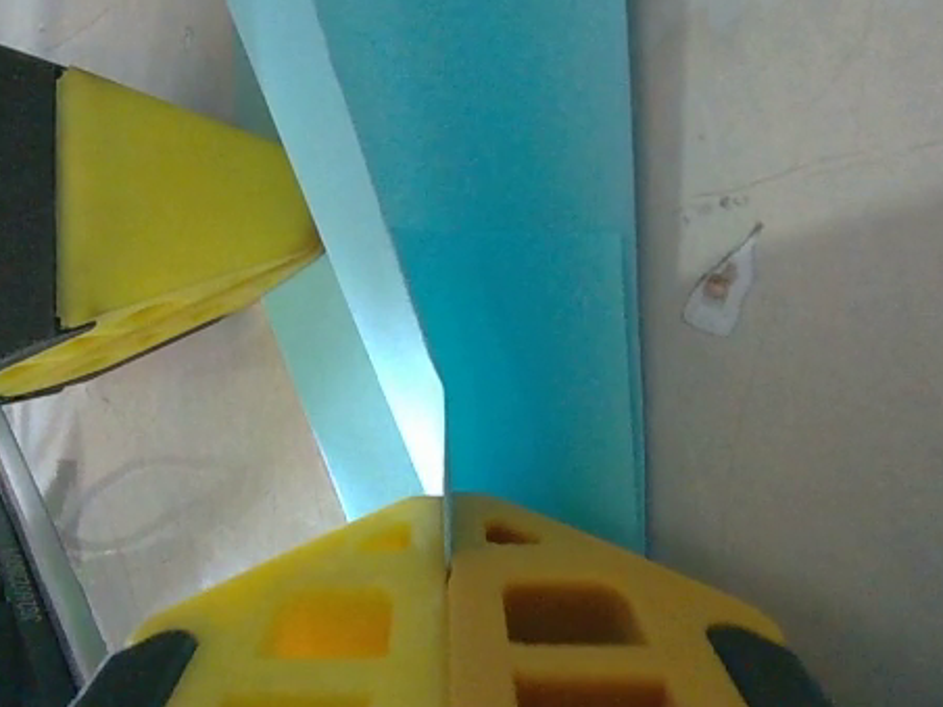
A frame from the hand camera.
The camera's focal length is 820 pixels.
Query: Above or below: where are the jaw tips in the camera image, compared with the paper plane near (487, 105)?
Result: Below
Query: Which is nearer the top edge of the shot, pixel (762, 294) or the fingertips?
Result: Pixel (762, 294)
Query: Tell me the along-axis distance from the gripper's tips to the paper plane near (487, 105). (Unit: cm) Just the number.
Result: 1.6
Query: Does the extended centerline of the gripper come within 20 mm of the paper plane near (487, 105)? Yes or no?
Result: No
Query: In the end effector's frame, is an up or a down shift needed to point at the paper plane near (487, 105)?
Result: up
